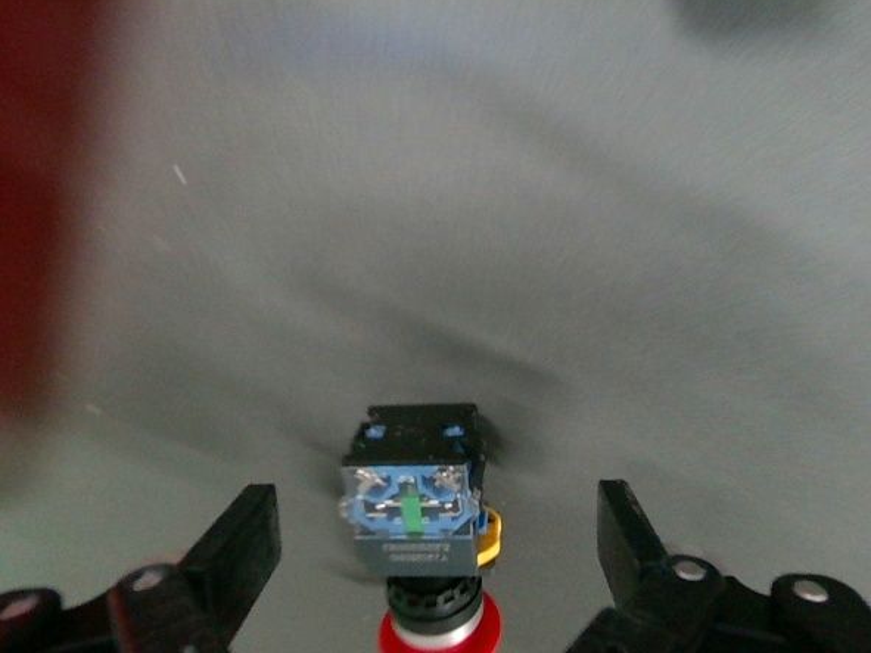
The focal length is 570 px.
**fingertips—the red tray at 44,167 distance? Measure in cm.**
14.3cm

**Fingertips to the red button at 420,515: how far? Measure in cm.**
2.9cm

